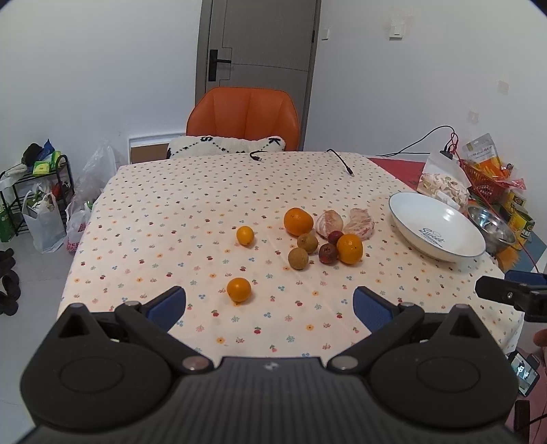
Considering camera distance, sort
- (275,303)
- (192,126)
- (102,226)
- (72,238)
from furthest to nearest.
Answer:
1. (72,238)
2. (192,126)
3. (102,226)
4. (275,303)

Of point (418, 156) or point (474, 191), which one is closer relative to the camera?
point (474, 191)

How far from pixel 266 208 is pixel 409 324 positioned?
14.17 inches

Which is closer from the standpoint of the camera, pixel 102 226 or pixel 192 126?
pixel 102 226

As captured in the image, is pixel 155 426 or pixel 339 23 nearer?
pixel 155 426

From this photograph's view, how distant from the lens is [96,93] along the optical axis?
4.039 feet

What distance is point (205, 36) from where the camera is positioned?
4.270 feet

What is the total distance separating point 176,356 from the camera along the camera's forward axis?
61 mm

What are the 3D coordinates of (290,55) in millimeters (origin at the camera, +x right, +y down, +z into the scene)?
(147, -1293, 1577)

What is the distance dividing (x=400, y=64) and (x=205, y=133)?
102.7cm

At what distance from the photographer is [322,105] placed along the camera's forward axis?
169.0 centimetres

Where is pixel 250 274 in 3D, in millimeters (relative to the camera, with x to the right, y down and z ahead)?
(-25, 55, 296)

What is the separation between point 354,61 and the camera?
1268 millimetres

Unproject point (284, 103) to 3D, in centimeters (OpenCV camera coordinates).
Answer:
(5.5, -52.1, 97.6)

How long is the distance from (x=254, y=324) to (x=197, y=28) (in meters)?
1.818

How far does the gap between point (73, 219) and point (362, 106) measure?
6.373 feet

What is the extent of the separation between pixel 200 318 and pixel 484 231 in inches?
19.65

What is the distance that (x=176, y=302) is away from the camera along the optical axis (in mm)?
126

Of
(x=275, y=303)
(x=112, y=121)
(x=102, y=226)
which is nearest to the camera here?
(x=275, y=303)

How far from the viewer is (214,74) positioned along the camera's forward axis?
1.491m

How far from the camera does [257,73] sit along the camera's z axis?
1.588 metres

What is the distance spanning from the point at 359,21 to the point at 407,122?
77.1cm

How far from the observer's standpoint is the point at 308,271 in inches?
12.19
